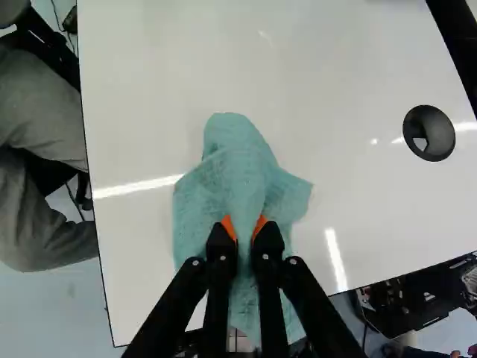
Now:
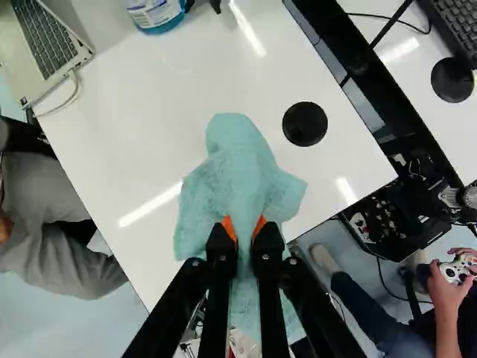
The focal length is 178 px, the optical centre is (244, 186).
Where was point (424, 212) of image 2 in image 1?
[435, 290]
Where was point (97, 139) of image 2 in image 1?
[149, 45]
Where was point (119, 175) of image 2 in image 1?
[159, 102]
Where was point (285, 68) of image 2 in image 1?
[417, 64]
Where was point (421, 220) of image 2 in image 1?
[426, 297]
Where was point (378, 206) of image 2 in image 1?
hidden
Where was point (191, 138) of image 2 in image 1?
[282, 93]
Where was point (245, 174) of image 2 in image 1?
moved
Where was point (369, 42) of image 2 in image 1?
out of view
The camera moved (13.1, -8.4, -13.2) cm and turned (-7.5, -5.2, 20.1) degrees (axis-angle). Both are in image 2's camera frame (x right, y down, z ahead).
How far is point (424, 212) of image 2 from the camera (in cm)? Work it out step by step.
In image 1: (435, 290)
Lens distortion: too large to triangulate
Depth by eye: about 81.1 cm
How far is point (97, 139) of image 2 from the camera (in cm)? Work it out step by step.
In image 1: (149, 45)
Lens distortion: small
Corrected for the turn = (149, 45) rotated by (7.5, 5.2, -20.1) degrees = (112, 56)
Disparity in y = 56 - 139 = -83 px
Pixels from centre = 56 - 186 = -130 px
Depth = (focal length * move down - pixels from centre * move ahead) / disparity = (178 * (-8.4) - (-130) * (-13.2)) / (-83) = (-1495.2 - 1716) / (-83) = -3211.2 / (-83) = 38.7 cm
